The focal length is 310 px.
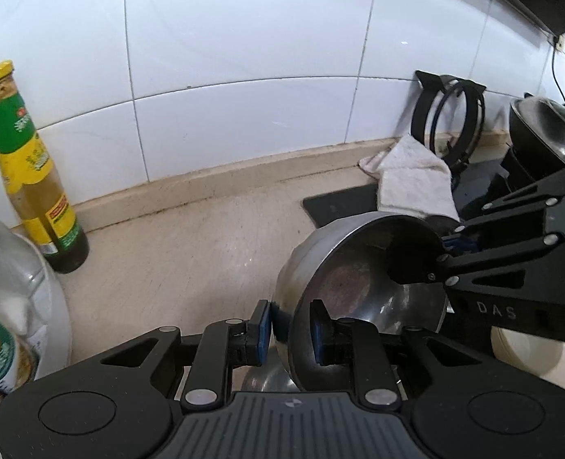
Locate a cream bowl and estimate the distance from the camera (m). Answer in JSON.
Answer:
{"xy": [535, 353], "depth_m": 0.230}

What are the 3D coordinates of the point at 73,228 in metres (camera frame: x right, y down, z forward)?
(-0.257, -0.003, 0.310)

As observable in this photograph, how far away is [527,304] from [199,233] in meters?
0.375

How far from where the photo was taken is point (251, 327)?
0.110m

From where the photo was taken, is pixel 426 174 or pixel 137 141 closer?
pixel 137 141

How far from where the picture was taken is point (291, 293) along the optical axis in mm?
125

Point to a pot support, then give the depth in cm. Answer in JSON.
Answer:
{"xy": [453, 124], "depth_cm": 61.1}

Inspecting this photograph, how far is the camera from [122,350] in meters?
0.077

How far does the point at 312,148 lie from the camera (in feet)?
1.615

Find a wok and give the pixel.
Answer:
(555, 132)

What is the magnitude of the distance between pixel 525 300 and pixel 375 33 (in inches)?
17.52

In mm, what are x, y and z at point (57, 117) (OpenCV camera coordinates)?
(-268, -134, 272)

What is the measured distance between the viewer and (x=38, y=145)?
23.1cm

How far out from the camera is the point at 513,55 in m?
0.526

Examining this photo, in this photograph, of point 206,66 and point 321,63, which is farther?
point 321,63

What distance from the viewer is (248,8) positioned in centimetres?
29.2

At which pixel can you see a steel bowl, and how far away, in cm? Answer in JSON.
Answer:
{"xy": [359, 271], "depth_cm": 18.0}

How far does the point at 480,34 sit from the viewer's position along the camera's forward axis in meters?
0.445

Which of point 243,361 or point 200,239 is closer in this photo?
point 243,361

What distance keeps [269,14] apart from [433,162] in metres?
0.366

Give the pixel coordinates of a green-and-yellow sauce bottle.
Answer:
[32, 173]

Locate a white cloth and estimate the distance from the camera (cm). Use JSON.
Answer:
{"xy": [412, 181], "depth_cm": 47.7}

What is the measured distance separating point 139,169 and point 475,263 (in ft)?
1.301
